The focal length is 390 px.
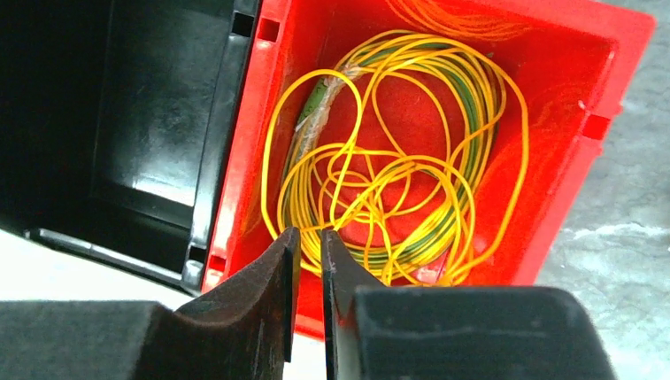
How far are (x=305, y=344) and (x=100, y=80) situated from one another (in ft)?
0.666

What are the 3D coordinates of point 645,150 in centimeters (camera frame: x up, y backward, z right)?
(2.0, -19.6, 15.7)

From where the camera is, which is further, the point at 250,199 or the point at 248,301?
the point at 250,199

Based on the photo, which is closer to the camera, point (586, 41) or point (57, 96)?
point (586, 41)

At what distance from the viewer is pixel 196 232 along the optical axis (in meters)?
0.151

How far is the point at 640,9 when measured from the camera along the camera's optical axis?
0.181 metres

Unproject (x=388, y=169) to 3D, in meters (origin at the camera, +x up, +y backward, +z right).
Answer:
(0.011, -0.203, 0.028)

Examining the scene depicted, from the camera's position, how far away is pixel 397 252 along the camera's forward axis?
21.0 cm

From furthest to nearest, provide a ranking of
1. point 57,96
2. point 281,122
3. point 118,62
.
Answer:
point 118,62, point 57,96, point 281,122

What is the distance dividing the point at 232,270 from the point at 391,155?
10.2 centimetres

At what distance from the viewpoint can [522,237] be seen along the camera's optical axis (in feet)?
0.461

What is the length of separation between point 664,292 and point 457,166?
0.135 m

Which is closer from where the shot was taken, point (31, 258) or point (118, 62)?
point (118, 62)

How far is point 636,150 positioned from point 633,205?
29mm

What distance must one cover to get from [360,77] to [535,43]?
76 millimetres

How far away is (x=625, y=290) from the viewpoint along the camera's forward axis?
0.214 meters

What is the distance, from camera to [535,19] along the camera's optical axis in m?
0.120

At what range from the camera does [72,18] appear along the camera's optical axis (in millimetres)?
185

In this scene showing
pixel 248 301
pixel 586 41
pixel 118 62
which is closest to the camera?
pixel 248 301

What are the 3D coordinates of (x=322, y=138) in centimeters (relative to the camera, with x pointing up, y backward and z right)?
(2.8, -20.6, -0.7)

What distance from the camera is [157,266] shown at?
198mm

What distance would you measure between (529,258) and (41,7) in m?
0.230

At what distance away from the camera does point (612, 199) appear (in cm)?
20.3
